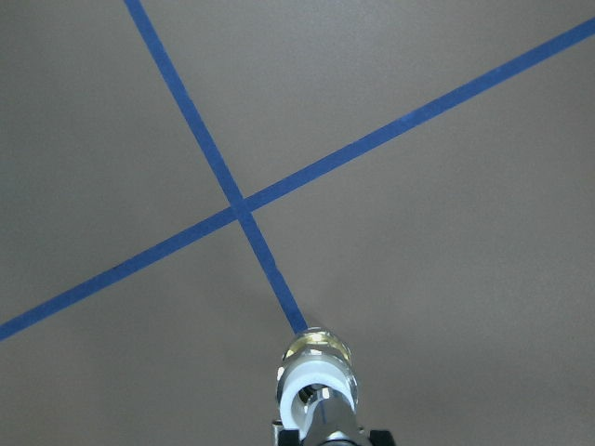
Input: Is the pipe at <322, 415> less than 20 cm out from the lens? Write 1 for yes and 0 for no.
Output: 1
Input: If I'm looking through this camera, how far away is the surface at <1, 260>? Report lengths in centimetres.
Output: approximately 29.8 cm
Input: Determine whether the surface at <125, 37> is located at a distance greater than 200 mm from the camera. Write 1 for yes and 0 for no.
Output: 1
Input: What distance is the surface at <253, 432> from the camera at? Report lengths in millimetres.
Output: approximately 285 mm
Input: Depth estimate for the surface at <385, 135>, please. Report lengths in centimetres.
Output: approximately 28.5 cm
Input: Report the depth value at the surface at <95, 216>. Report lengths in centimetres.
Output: approximately 29.5 cm
